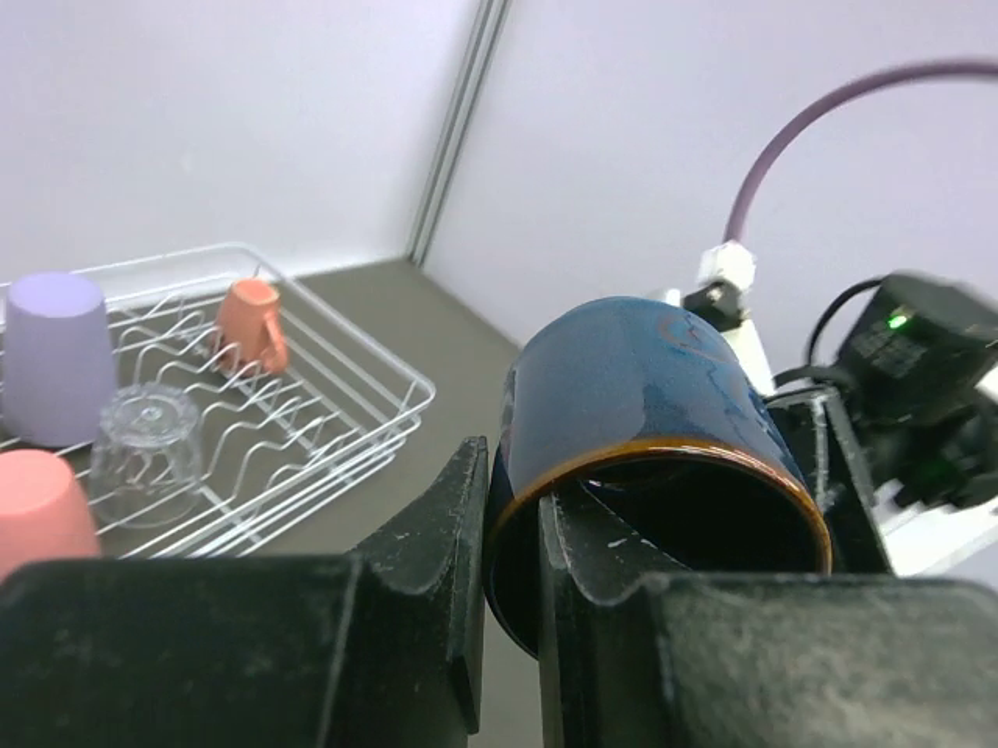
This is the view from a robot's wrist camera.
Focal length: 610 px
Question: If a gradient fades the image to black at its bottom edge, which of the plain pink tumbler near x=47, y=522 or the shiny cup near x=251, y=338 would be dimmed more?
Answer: the plain pink tumbler

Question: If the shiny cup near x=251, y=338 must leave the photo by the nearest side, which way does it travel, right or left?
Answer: left

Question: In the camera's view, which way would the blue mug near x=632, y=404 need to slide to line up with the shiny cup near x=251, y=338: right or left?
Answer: left

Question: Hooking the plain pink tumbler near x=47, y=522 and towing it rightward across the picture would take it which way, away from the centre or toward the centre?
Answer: toward the centre

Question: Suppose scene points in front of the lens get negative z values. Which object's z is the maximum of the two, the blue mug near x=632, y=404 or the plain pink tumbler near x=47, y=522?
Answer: the blue mug

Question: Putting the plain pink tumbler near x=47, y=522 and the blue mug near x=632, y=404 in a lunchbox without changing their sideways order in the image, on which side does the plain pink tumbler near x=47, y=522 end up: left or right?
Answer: left

